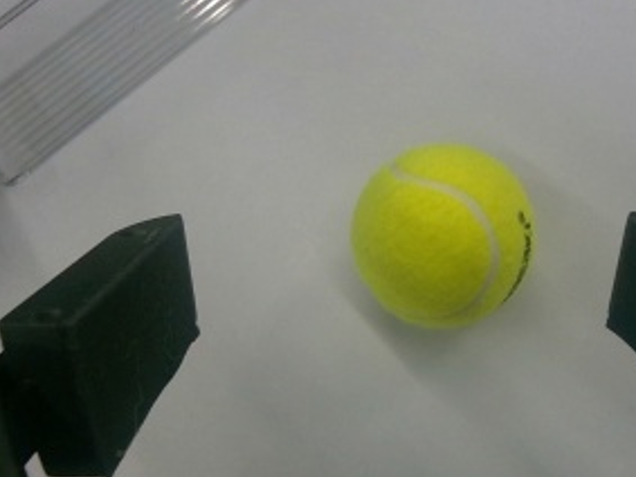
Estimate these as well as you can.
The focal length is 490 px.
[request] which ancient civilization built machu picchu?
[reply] the inca
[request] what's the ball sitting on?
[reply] it's sitting on a plain whitish surface.
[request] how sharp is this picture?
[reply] it's a bit soft and grainy, but things are still easy to make out.
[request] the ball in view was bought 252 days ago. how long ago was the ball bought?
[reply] it was bought 252 days ago.
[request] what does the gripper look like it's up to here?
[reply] it looks like it's lining up to grab the tennis ball.
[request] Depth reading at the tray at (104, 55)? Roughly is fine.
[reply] I'd say 35 cm.
